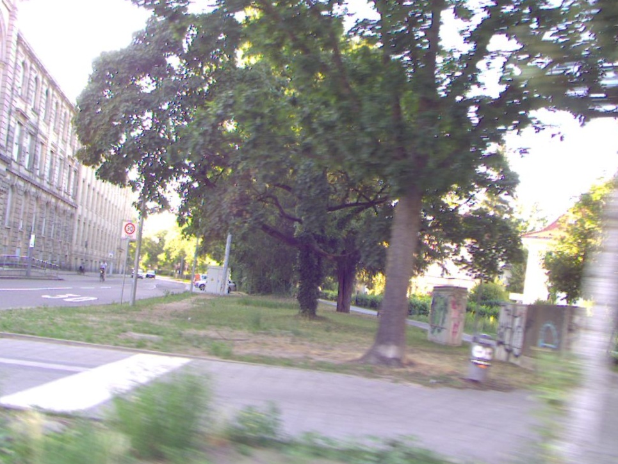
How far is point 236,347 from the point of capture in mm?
12358

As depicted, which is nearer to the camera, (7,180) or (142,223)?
(142,223)

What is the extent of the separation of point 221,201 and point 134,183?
5009mm

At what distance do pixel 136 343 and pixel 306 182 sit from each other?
690 cm

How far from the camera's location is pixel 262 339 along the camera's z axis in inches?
550

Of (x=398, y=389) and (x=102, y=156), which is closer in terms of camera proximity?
(x=398, y=389)

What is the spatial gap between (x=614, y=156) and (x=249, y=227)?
1351cm

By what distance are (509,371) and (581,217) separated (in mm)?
11782

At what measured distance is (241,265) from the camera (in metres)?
73.6

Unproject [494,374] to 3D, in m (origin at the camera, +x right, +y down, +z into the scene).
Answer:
(3.57, 2.65, 11.99)

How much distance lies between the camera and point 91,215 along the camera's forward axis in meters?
78.0

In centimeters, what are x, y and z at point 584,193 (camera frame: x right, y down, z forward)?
(951, -123, 2224)

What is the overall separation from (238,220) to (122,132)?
13.6ft

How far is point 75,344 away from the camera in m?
10.3

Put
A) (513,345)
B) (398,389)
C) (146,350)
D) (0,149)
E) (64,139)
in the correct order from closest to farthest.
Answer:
(398,389), (146,350), (513,345), (0,149), (64,139)

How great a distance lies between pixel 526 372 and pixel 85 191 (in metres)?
66.6

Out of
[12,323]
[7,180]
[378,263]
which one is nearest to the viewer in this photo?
[12,323]

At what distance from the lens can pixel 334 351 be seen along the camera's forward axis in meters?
13.0

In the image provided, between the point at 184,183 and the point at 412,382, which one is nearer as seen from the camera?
the point at 412,382

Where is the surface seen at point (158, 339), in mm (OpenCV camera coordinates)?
(-3155, 2161, 13001)

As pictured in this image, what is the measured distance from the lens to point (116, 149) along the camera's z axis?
18.3 m

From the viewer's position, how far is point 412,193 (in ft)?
36.7

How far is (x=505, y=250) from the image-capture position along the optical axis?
62.7 ft
